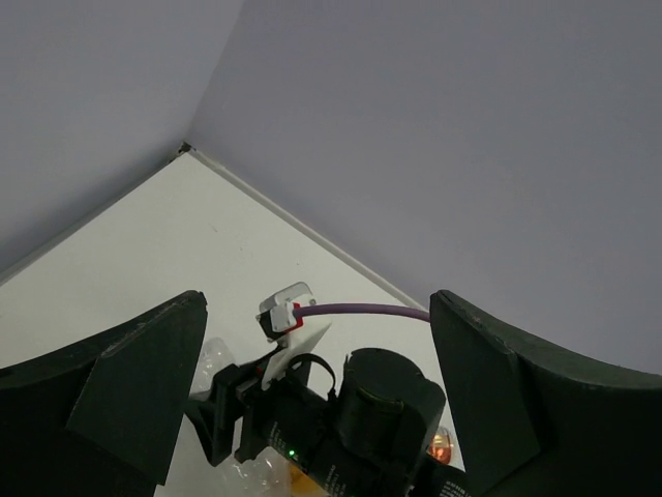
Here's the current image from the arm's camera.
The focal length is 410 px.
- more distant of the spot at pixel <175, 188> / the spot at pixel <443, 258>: spot at pixel <443, 258>
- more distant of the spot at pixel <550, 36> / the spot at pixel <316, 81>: spot at pixel <316, 81>
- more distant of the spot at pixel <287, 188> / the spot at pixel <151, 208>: spot at pixel <287, 188>
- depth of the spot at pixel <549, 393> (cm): 7.1
